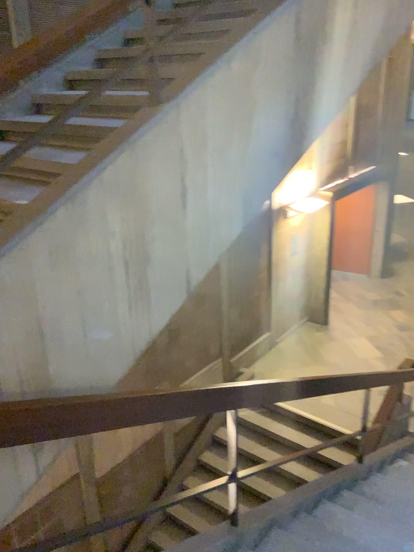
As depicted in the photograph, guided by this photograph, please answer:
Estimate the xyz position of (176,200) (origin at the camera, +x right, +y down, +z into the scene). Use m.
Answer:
(-0.12, -0.30, 2.11)

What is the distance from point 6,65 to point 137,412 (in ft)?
3.92

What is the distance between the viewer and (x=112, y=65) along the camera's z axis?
12.1 feet

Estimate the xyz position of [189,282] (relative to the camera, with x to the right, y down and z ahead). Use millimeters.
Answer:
(-80, 28, 2316)

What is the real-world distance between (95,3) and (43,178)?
1.31 m

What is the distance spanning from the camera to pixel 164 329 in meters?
2.26

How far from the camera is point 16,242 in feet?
5.11

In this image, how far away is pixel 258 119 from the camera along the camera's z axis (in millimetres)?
2504

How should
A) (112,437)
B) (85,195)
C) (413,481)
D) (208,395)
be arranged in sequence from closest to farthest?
(85,195), (112,437), (208,395), (413,481)

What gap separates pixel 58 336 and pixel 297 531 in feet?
6.59

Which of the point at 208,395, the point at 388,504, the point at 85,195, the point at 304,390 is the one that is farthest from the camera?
the point at 388,504

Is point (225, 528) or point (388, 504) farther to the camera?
point (388, 504)

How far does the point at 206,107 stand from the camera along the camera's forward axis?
210 centimetres

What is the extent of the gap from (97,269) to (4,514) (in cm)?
87

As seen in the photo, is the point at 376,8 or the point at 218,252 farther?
the point at 376,8

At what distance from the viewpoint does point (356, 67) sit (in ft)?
10.7

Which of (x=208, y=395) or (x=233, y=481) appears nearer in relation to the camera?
(x=208, y=395)

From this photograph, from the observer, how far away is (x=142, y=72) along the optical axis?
3.52m

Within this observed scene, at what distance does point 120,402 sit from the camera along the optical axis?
1.81m

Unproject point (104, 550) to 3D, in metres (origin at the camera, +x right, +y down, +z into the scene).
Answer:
(-0.40, 1.08, 2.06)

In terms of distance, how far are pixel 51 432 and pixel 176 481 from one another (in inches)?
35.8

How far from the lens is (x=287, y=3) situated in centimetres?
250

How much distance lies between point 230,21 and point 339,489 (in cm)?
353
